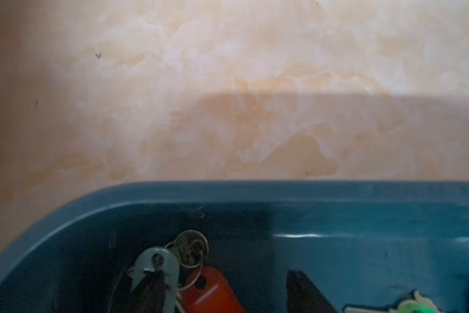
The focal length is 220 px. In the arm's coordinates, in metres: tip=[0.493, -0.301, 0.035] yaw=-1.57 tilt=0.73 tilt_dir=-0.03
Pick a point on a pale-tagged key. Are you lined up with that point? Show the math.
Pale-tagged key: at (160, 264)
Where the gripper would land if lowered vertically: (223, 276)
Gap right in the picture ≈ -0.031 m
Gap up in the picture ≈ 0.005 m
Picture right, in the arm's axes = (cos(yaw), sin(yaw)) = (cos(-1.57), sin(-1.57)) = (0.001, -1.000)
Picture up, in the arm's axes = (-sin(yaw), cos(yaw)) = (1.000, 0.001)
Move = gap right × picture right + gap up × picture up = -0.031 × (0.001, -1.000) + 0.005 × (1.000, 0.001) = (0.005, 0.031) m
Goal = tip + move = (0.493, -0.301) + (0.005, 0.031) = (0.498, -0.270) m
Length of the move = √(0.005² + 0.031²) = 0.031 m
Lined up (within 0.02 m)? 0.031 ≥ 0.02, so no
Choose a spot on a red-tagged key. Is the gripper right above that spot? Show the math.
Red-tagged key: at (218, 311)
Where the gripper would land if lowered vertically: (223, 276)
Gap right in the picture ≈ -0.002 m
Gap up in the picture ≈ -0.014 m
Picture right, in the arm's axes = (cos(yaw), sin(yaw)) = (cos(-1.57), sin(-1.57)) = (0.001, -1.000)
Picture up, in the arm's axes = (-sin(yaw), cos(yaw)) = (1.000, 0.001)
Move = gap right × picture right + gap up × picture up = -0.002 × (0.001, -1.000) + (-0.014) × (1.000, 0.001) = (-0.014, 0.002) m
Goal = tip + move = (0.493, -0.301) + (-0.014, 0.002) = (0.479, -0.299) m
Length of the move = √((-0.014)² + 0.002²) = 0.014 m
Lined up (within 0.02 m)? 0.014 < 0.02, so yes
